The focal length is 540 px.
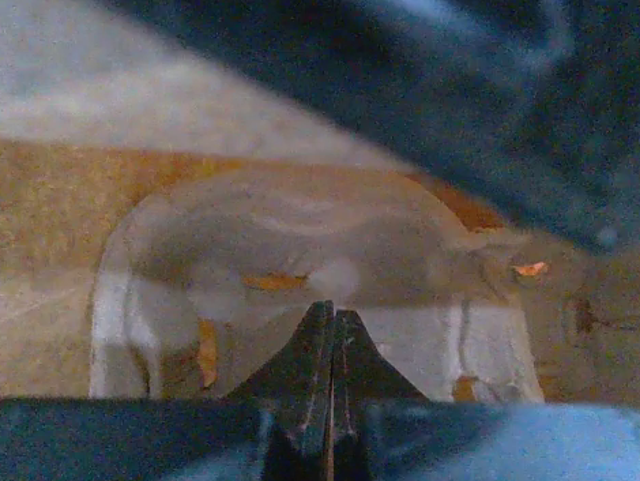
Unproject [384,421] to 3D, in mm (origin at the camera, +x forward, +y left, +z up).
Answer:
(36, -4, -12)

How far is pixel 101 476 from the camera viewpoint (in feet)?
0.104

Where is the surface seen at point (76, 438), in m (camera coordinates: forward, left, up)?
(0.033, 0.015, -0.012)

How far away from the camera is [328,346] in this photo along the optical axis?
0.094 meters

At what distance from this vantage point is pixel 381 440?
0.120 ft

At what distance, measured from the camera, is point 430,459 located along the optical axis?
32 mm

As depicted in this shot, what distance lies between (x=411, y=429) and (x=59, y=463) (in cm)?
2.1

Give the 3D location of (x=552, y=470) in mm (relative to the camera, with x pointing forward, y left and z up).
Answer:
(31, -14, -13)

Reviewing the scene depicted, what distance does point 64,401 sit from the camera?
3.6cm

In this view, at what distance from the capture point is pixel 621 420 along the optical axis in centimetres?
3.3

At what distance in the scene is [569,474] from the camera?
0.101ft

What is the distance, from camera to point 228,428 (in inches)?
1.49

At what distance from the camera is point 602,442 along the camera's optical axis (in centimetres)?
3.2
